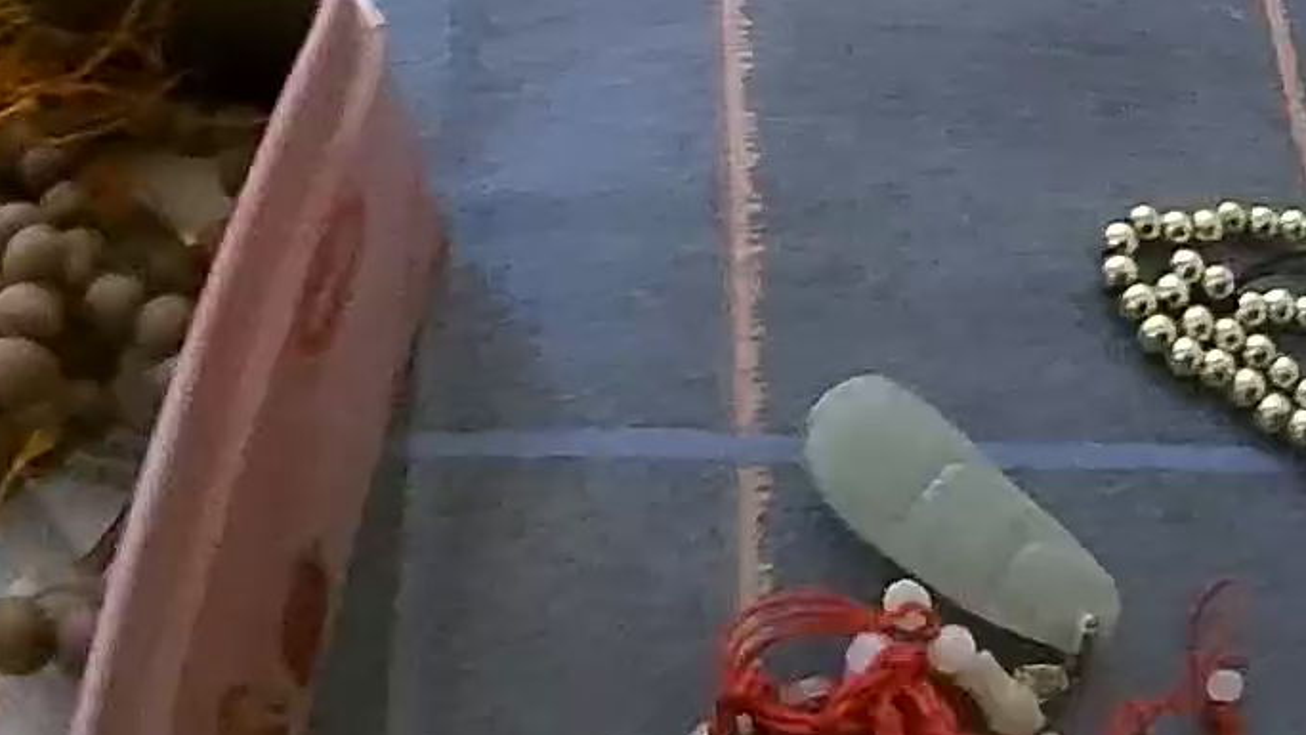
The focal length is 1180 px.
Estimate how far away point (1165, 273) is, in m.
0.148
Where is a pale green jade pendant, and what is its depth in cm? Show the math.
Position in the image: (955, 525)
Edges: (817, 402), (1089, 647)
Size in the image = sqrt((1089 - 817)^2 + (647 - 402)^2) = 366 px
True size: about 4.4 cm
Distance = focal length * true size / size in the image = 1180 * 4.4 / 366 = 14.2 cm
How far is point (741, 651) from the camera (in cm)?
13.3
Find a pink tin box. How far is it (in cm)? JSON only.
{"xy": [230, 535], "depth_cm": 10.3}
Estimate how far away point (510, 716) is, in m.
0.132
